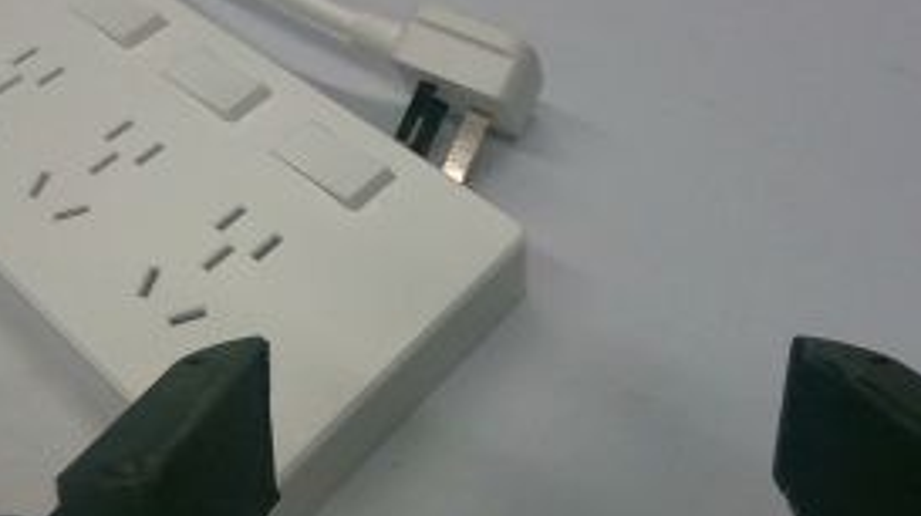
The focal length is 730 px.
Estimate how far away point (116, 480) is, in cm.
6.6
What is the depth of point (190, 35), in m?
0.200
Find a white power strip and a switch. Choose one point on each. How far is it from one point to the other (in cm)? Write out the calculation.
White power strip: at (193, 210), depth ≈ 17.1 cm
Switch: at (342, 170), depth ≈ 17.2 cm
Difference in the image plane ≈ 3.6 cm
Depth difference = 17.2 − 17.1 = 0.1 cm
Distance = √(difference in the image plane² + depth difference²) = √(3.6² + 0.1²) = 3.6 cm
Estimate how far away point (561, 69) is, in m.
0.227
